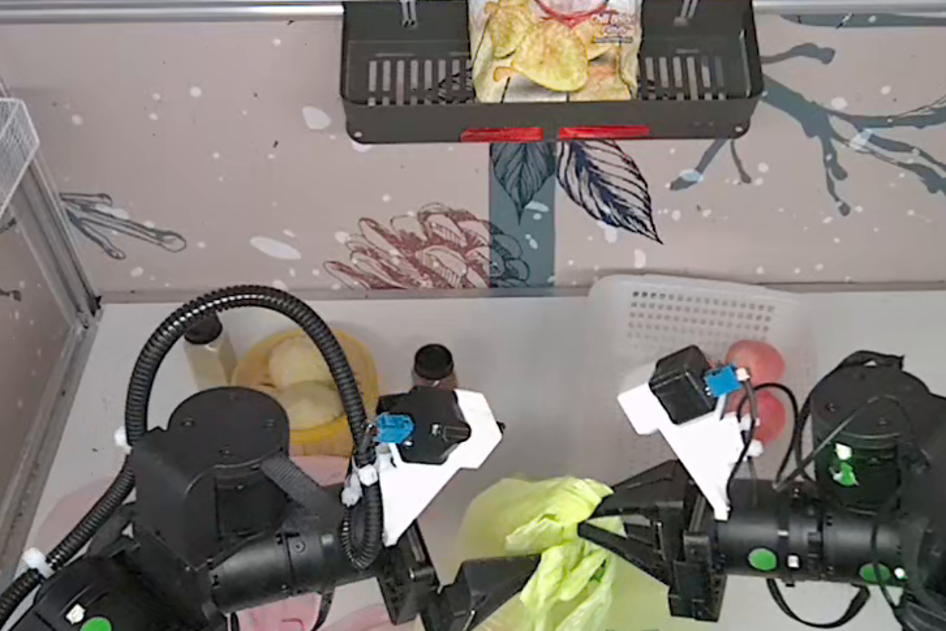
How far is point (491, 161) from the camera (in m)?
1.151
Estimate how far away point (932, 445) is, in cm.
44.3
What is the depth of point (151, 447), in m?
0.438
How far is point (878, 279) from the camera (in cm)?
127.3
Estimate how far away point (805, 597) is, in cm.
95.5
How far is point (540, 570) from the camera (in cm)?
50.1
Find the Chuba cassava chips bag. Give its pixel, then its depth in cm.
(557, 3), 87.1 cm
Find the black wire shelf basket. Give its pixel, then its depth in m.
(408, 71), 0.958 m
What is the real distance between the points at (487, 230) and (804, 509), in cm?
76.8
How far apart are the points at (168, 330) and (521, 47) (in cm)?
57.2
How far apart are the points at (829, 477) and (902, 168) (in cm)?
82.5
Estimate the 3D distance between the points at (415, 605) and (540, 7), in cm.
58.2
